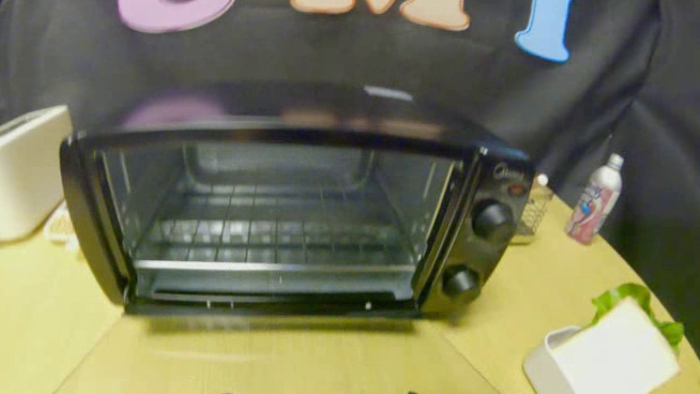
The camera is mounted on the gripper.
(1) The toaster oven located at column 297, row 215 is it farther from camera than the point at column 37, row 376? (yes/no)
Solution: yes
(2) how far apart the sandwich located at column 612, row 360 and the toaster oven located at column 297, row 215
Give it in inches. Reply in plain English.
Solution: Best guess: 14.2 inches.
(3) I want to know how far the point at column 124, row 298 is from the camera. Give it in inches. Reply in plain English.
Solution: That's 9.2 inches.
(4) Camera-to-sandwich located at column 612, row 360 range (inches)? Reply in plain English.
Solution: 8.6 inches from the camera.
(5) Range to the point at column 621, row 327 (inches)? Reply in plain English.
Solution: Maybe 9.3 inches.
(6) Which is further into the scene, the point at column 70, row 185 or the point at column 113, row 337? Reply in plain English.
Solution: The point at column 113, row 337, by depth.
(7) What's the depth to the point at column 505, row 342 (inches)? Reply in plain English.
Solution: Close to 11.5 inches.
